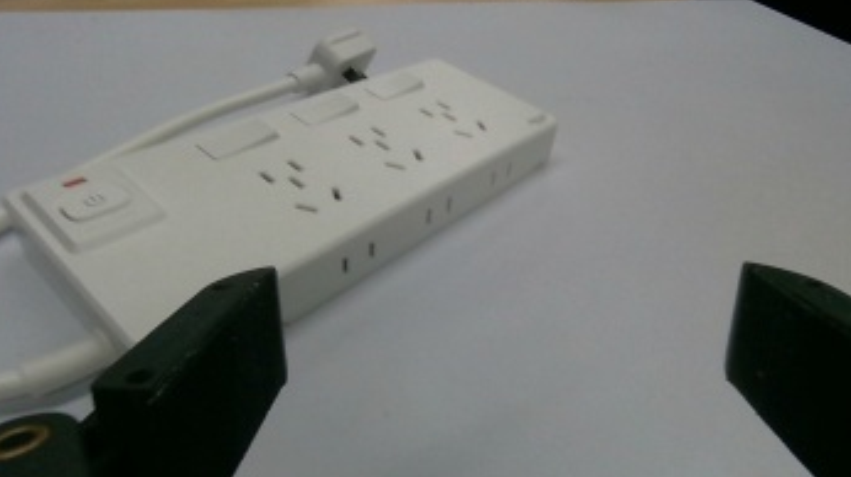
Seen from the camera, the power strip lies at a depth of 195 millimetres.
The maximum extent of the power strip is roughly 212 millimetres.
